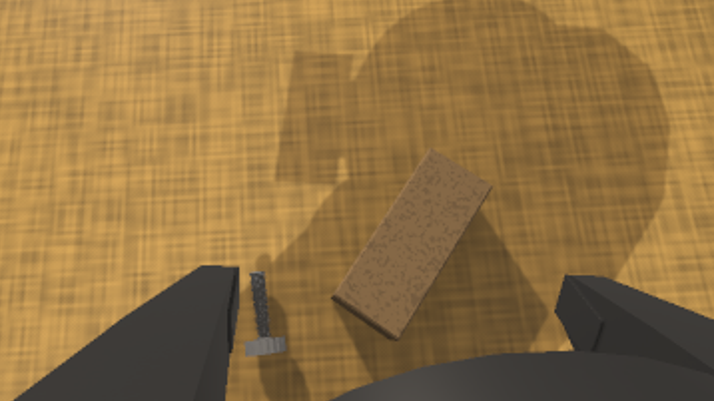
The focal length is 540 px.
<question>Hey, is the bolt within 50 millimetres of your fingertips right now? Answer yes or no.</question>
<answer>No</answer>
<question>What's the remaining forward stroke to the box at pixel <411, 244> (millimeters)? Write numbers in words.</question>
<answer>Sixty-one millimetres</answer>
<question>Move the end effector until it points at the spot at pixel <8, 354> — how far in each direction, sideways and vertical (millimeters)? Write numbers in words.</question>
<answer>One hundred twenty-eight millimetres left, then seventy-one millimetres down</answer>
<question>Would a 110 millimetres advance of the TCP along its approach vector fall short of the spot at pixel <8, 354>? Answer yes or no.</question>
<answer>No</answer>
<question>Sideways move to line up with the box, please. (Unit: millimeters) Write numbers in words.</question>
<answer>Seventeen millimetres right</answer>
